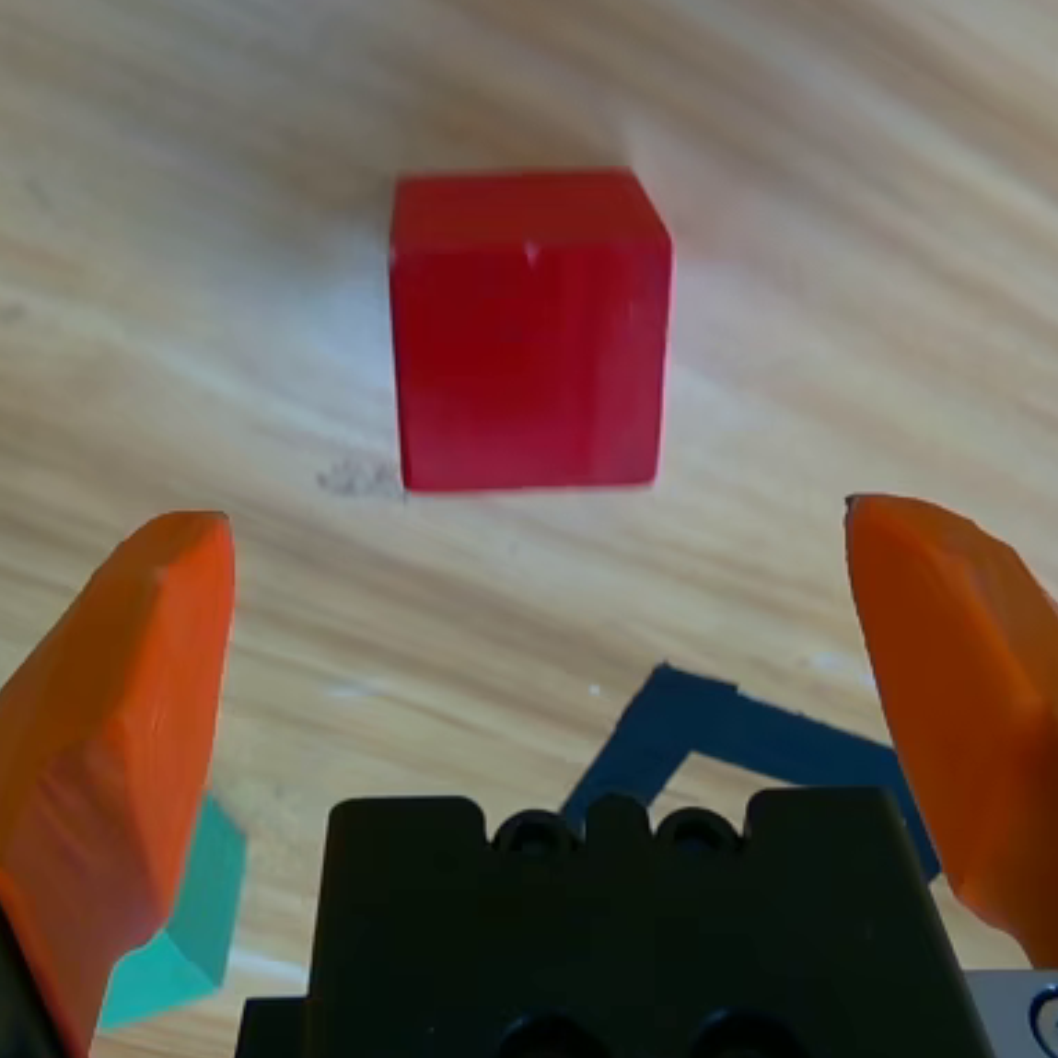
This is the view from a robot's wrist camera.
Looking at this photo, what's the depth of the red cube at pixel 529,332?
Roughly 155 mm.
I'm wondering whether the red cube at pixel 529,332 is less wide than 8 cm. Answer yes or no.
yes
